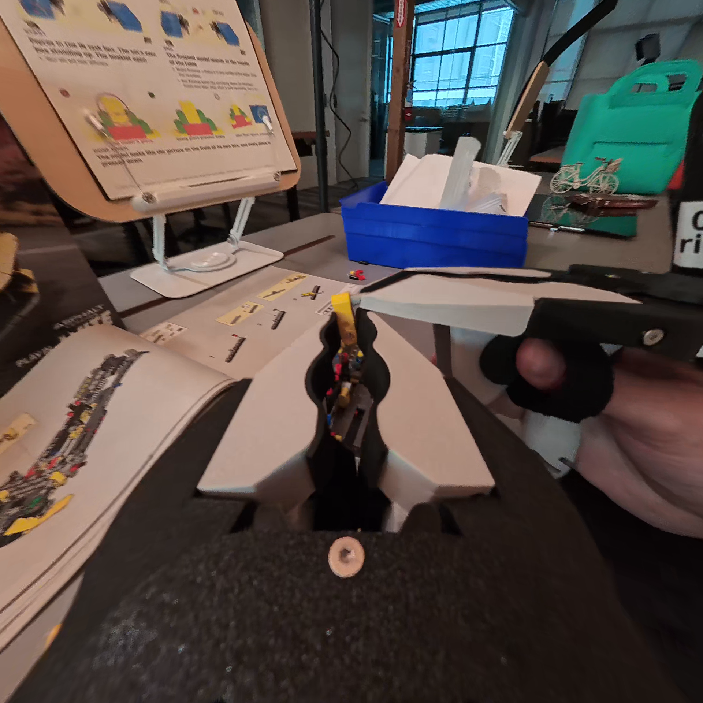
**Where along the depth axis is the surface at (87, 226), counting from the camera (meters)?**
2.791 metres

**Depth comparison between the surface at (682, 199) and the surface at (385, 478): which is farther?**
the surface at (682, 199)

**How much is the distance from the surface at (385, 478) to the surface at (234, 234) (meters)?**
0.607 metres

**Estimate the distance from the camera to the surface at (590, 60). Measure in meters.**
4.873 metres

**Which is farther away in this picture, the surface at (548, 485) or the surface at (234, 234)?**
the surface at (234, 234)

